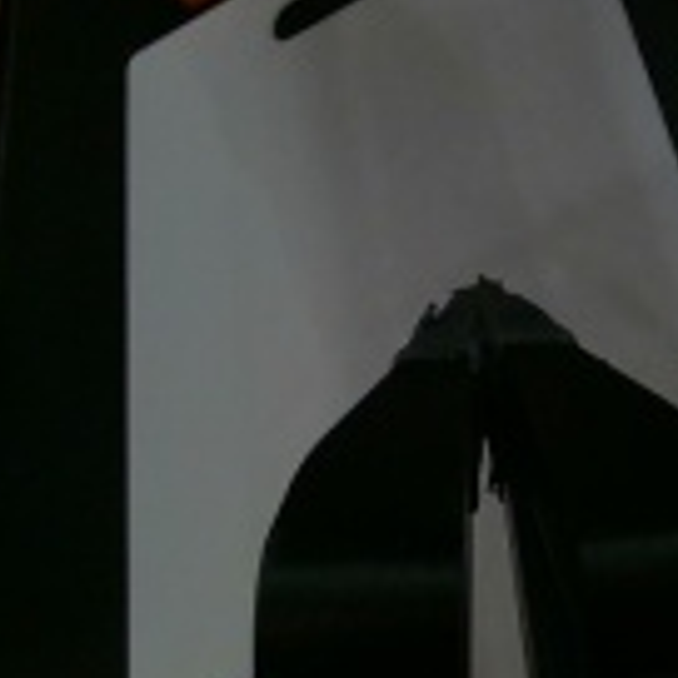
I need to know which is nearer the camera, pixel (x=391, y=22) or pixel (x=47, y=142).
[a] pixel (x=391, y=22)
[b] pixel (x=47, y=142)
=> a
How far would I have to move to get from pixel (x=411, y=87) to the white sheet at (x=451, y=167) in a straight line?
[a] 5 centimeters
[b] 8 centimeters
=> a
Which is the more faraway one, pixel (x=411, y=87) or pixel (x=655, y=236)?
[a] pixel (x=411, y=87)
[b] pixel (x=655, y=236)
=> a
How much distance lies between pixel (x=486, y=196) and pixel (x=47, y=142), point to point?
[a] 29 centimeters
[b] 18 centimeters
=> a
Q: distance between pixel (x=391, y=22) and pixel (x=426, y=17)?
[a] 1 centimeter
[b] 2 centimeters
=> b
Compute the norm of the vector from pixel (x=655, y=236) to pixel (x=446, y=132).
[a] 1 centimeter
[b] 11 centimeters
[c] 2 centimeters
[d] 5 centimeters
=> b
